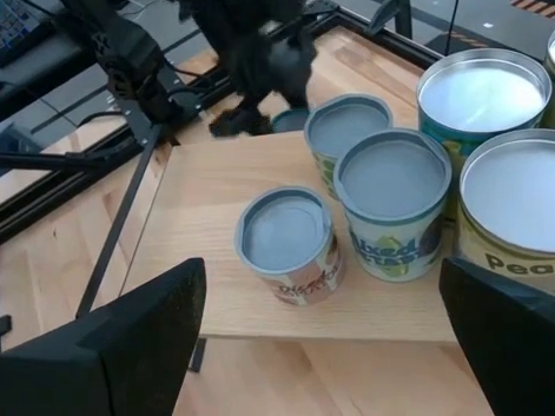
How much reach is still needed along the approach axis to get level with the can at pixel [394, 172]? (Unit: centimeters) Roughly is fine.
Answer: The can at pixel [394, 172] is 12 centimetres ahead.
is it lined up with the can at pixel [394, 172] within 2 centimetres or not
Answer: No
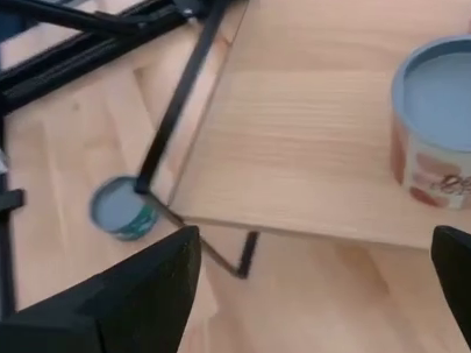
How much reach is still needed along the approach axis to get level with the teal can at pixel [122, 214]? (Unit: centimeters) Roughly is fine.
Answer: The teal can at pixel [122, 214] is 25 centimetres ahead.
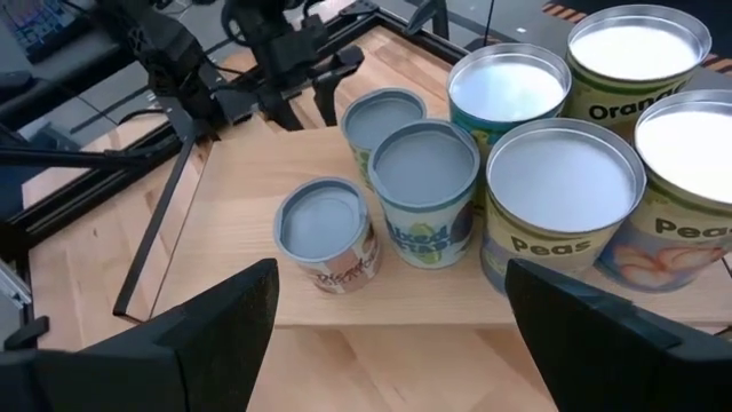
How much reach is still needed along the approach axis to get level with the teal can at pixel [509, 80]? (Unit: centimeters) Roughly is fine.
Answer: The teal can at pixel [509, 80] is 14 centimetres ahead.
